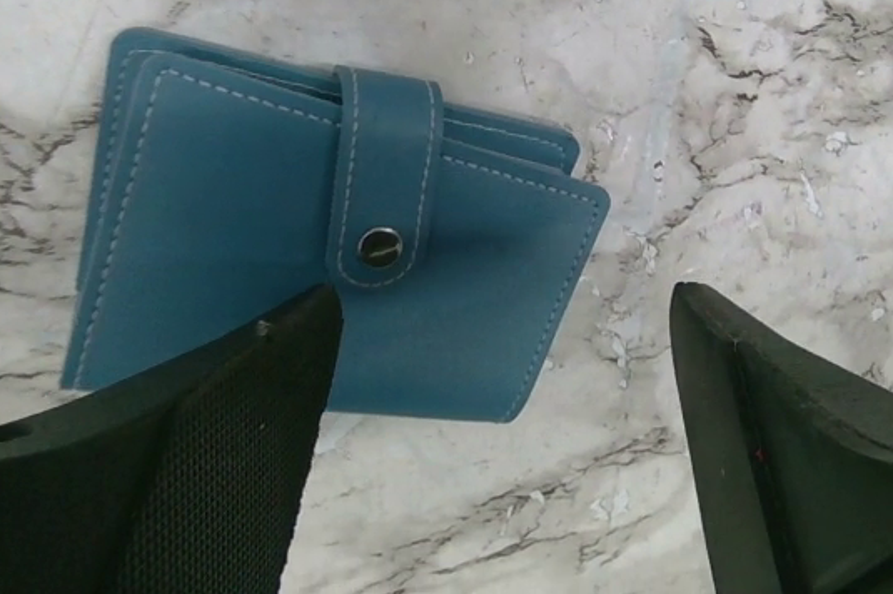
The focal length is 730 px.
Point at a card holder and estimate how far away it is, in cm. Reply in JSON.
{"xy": [326, 241], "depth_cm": 15.1}
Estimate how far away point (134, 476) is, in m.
0.072
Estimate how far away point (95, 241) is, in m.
0.138
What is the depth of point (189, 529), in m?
0.084
